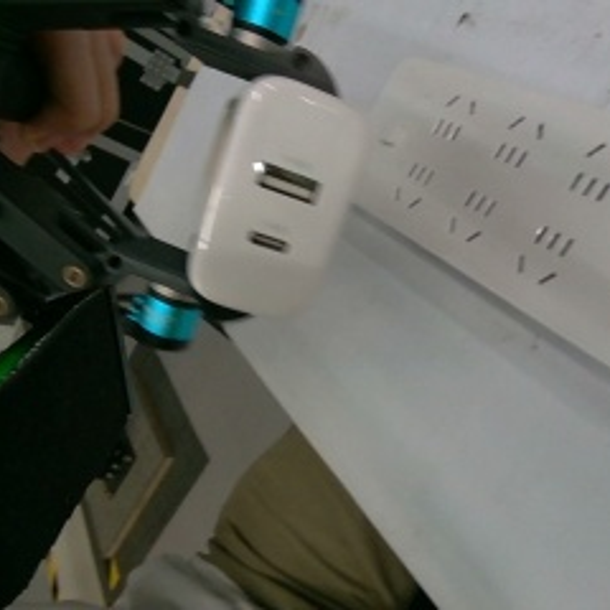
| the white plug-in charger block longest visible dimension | 50 mm |
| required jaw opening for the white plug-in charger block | 29 mm |
